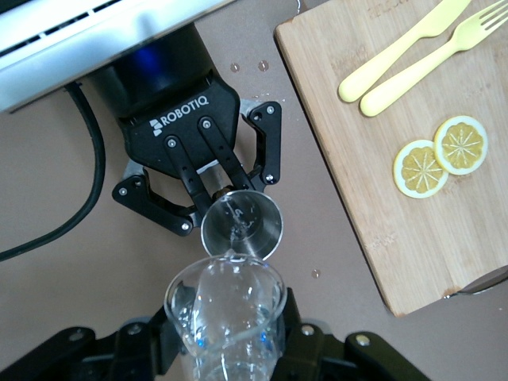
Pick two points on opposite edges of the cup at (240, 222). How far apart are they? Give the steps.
True span ≈ 4.7 cm
Edge pixels: (202, 220), (283, 226)
Span in pixels = √((283 − 202)² + (226 − 220)²) = 81 px
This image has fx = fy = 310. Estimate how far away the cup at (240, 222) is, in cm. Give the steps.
Depth = focal length × true span ÷ span in pixels = 310 × 4.7 ÷ 81 = 18.0 cm
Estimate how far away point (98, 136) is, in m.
0.202
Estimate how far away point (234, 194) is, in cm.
17.6
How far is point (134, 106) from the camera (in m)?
0.161
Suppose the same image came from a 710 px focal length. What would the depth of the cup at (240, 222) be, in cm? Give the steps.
Depth = focal length × true span ÷ span in pixels = 710 × 4.7 ÷ 81 = 41.2 cm
